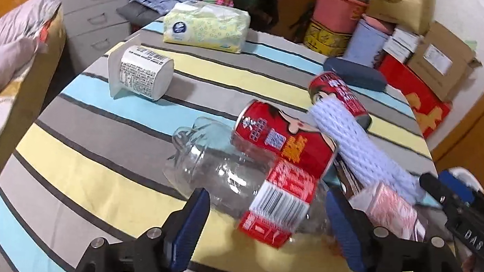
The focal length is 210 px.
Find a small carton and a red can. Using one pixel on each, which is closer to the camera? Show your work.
Small carton: pixel (438, 67), depth ≈ 61.3 cm
Red can: pixel (261, 124), depth ≈ 16.6 cm
Comparison: 16.6 < 61.3
Closer to the camera: red can
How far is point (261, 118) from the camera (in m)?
0.17
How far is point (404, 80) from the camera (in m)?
0.77
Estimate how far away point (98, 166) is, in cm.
14.1
